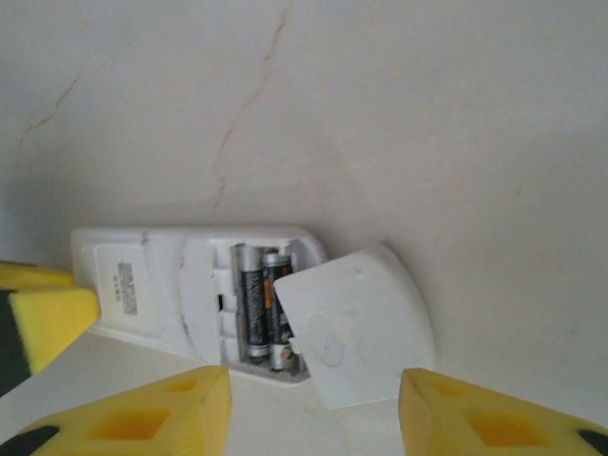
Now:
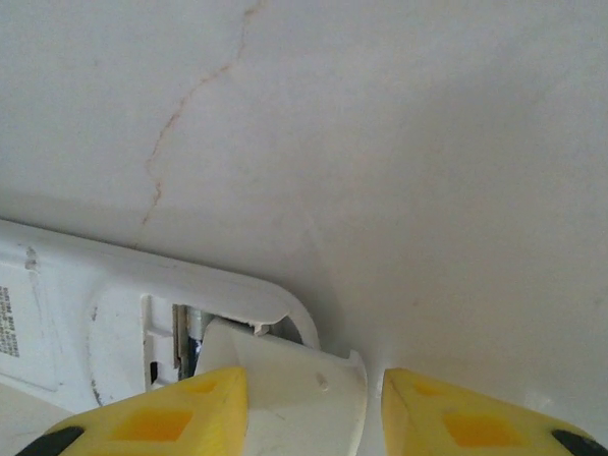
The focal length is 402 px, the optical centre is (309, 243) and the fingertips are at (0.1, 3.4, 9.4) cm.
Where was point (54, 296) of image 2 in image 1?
[159, 259]
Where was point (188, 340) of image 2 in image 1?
[241, 274]
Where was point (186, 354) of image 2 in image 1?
[241, 285]
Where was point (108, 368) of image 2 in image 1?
[191, 305]
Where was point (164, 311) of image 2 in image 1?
[224, 253]
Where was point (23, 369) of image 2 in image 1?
[140, 324]
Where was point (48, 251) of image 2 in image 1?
[154, 231]
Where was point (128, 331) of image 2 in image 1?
[203, 272]
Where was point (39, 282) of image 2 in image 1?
[149, 254]
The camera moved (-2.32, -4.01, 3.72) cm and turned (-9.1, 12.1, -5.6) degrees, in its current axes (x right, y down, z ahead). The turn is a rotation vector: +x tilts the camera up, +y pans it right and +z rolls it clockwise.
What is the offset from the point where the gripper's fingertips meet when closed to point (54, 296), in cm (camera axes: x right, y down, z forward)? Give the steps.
In image 1: (159, 259)
Lens distortion: small
Without the rotation = (159, 259) rotated by (9.1, -12.1, 5.6) degrees = (52, 172)
Shift in y = 172 − 296 = -124 px
Pixels from centre = 172 − 243 = -71 px
Depth = (focal length × move down − pixels from centre × move ahead) / shift = (402 × (-4.01) − (-71) × 3.72) / (-124) = (-1612.02 − (-264.12)) / (-124) = -1347.9 / (-124) = 10.9 cm
Right of the camera = (x − centre x) × depth / focal length = (54 − 309) × 10.9 / 402 = -6.9 cm
Down from the camera = (y − centre y) × depth / focal length = (296 − 243) × 10.9 / 402 = 1.4 cm
From the fingertips = (right, down, depth) − fingertips = (-6.9, 1.4, 10.9) − (0.1, 3.4, 9.4) = (-7.0, -2.0, 1.5) cm
Would closing now pinch that exact spot? no
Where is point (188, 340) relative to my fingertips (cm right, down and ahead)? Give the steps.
In image 1: (241, 274)
Lens distortion: small
Without the rotation = (241, 274) rotated by (9.1, -12.1, 5.6) degrees = (149, 198)
Shift in y = 198 − 340 = -142 px
Pixels from centre = 198 − 243 = -45 px
Depth = (focal length × move down − pixels from centre × move ahead) / shift = (402 × (-4.01) − (-45) × 3.72) / (-142) = (-1612.02 − (-167.4)) / (-142) = -1444.62 / (-142) = 10.2 cm
Right of the camera = (x − centre x) × depth / focal length = (188 − 309) × 10.2 / 402 = -3.1 cm
Down from the camera = (y − centre y) × depth / focal length = (340 − 243) × 10.2 / 402 = 2.5 cm
From the fingertips = (right, down, depth) − fingertips = (-3.1, 2.5, 10.2) − (0.1, 3.4, 9.4) = (-3.2, -0.9, 0.8) cm
Would closing now pinch that exact spot? maybe
